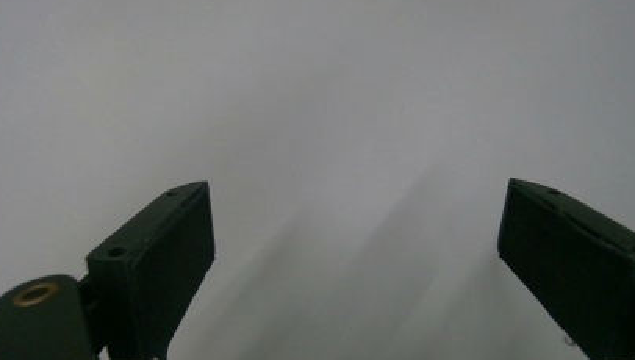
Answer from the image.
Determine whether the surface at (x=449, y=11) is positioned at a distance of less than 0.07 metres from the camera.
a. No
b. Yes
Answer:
a
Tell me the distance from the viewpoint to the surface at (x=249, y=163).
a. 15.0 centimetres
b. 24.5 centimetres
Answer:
a
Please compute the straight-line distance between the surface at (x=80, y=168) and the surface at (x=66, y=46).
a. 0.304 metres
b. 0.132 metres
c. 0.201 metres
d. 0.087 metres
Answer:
d
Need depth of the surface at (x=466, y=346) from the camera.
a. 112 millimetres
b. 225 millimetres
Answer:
a
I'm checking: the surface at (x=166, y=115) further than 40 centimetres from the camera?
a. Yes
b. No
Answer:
b
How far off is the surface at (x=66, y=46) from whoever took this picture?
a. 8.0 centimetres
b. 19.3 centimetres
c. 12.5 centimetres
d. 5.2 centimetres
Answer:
b
